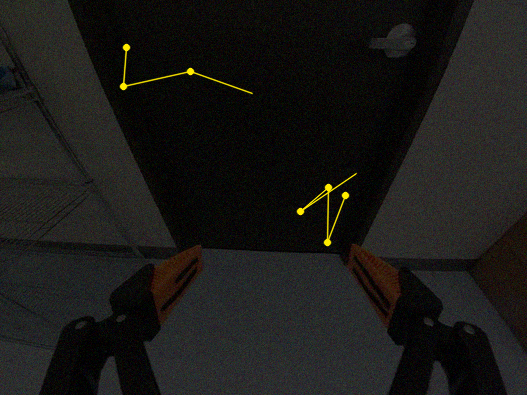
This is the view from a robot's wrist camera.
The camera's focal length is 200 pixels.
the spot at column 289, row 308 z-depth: 0.966 m
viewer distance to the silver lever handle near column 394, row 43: 0.527 m
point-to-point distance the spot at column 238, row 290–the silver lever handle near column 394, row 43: 1.145 m
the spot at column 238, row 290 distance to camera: 1.032 m
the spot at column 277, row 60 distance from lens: 0.612 m
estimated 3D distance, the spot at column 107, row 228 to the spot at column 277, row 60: 1.193 m
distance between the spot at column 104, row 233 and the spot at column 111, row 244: 0.085 m
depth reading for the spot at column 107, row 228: 1.085 m
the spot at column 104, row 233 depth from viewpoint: 1.108 m
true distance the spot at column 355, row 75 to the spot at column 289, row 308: 1.005 m
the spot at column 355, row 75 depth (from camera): 0.631 m
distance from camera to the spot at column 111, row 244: 1.156 m
